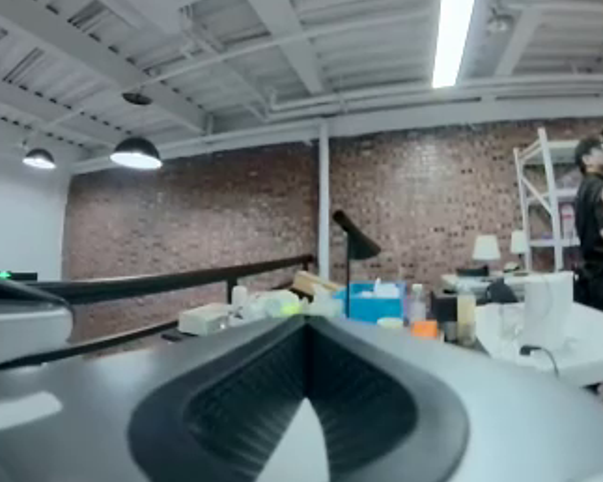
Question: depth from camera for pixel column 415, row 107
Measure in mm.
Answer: 2787 mm

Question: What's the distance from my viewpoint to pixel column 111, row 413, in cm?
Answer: 5.7 cm

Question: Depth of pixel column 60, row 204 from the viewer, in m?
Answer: 4.781 m

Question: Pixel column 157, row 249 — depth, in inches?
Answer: 158.3 in

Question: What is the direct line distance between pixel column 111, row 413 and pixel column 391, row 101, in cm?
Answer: 305.7 cm

